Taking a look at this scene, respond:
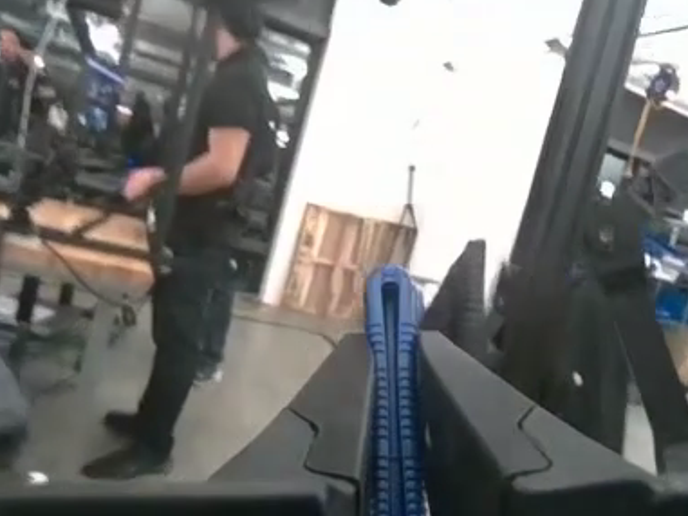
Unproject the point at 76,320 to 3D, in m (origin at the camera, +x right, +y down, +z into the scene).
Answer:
(-1.337, 0.311, 2.913)

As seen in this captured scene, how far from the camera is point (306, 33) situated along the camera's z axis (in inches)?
175.45

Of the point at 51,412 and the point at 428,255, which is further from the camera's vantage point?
the point at 428,255

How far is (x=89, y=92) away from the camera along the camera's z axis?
3120mm

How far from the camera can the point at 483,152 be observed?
4226mm

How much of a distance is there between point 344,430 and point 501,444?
1.8 cm

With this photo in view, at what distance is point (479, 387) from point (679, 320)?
579.6 centimetres

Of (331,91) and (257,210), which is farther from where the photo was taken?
(331,91)

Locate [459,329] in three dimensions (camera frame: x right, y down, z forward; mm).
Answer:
(589, 363, 3001)

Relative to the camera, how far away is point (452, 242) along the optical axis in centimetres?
433.8

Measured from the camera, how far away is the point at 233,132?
1728mm

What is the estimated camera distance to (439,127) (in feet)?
14.228

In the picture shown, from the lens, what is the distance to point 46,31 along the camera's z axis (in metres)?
3.844

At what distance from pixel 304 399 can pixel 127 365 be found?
9.778 feet

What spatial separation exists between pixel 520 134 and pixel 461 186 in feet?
1.811

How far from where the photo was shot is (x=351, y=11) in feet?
14.332

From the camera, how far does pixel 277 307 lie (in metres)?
4.835

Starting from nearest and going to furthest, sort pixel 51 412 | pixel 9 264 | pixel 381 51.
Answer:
pixel 9 264, pixel 51 412, pixel 381 51

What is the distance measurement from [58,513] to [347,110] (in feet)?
15.075

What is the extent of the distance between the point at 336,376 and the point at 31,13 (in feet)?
15.251

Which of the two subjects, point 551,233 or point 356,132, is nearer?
point 551,233

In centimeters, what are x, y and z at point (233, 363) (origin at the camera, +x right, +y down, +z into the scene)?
(-64.9, 62.0, 345.1)

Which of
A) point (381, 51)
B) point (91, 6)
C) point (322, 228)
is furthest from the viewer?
point (322, 228)
